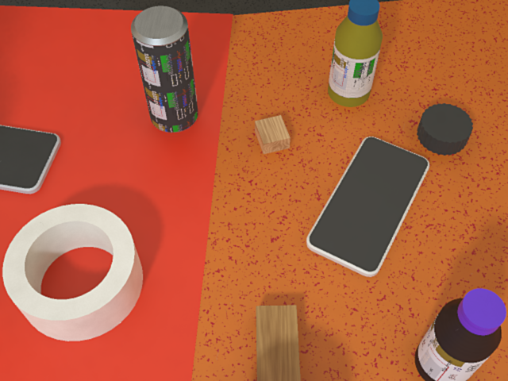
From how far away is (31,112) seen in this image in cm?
68.9

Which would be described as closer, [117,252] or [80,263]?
[117,252]

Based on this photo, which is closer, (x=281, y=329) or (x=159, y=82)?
(x=281, y=329)

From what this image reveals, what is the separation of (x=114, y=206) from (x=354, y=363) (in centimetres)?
27.7

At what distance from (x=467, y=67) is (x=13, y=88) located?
0.530 m

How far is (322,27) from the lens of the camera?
0.765m

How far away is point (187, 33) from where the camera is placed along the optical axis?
57.9 centimetres

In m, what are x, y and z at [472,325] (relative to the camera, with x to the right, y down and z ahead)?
(0.152, 0.094, 0.429)

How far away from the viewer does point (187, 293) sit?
567 millimetres

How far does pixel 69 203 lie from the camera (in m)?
0.622

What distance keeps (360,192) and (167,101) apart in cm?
21.6

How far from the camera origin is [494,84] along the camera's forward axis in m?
0.711

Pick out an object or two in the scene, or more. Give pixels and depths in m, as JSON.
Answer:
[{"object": "phone", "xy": [368, 206], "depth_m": 0.610}]

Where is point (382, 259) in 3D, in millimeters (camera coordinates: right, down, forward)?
(120, 65, 577)

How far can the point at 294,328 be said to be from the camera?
20.75 inches

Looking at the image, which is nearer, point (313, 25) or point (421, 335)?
point (421, 335)

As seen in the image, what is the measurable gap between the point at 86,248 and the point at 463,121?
0.408 meters

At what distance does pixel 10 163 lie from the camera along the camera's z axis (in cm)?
64.0
